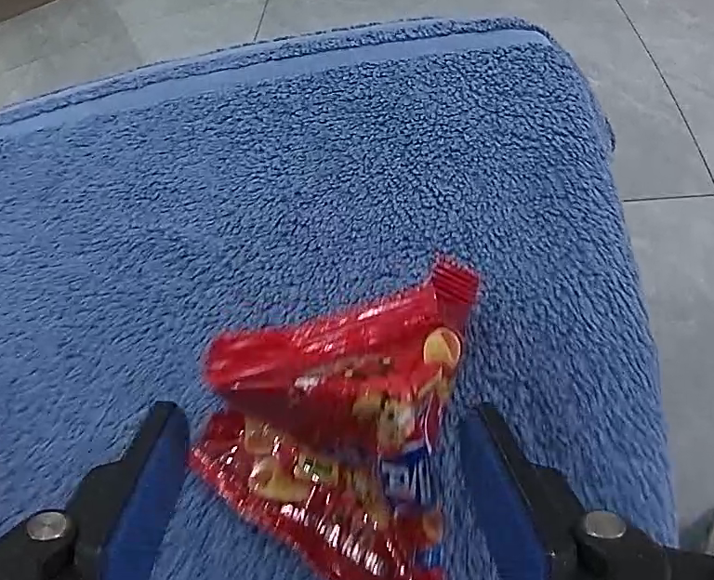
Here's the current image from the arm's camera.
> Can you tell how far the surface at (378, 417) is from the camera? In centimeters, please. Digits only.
11.2
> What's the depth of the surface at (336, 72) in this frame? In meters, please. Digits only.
0.245
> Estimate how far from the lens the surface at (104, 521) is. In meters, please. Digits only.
0.072
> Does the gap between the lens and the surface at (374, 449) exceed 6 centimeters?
yes
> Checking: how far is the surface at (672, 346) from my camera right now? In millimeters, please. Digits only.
607
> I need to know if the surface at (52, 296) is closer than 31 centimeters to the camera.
yes
